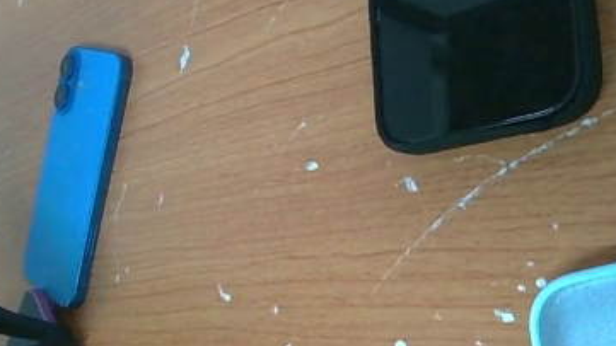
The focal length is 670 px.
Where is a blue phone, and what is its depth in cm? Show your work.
Location: (96, 75)
Endpoints: (49, 298), (100, 49)
Span in the image = sqrt((100 - 49)**2 + (298 - 49)**2) = 254 px
Physical span ~ 14.6 cm
Depth = focal length * physical span / span in the image = 670 * 14.6 / 254 = 38.5 cm
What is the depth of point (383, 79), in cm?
23.0
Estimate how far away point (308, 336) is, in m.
0.26
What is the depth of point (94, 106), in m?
0.37
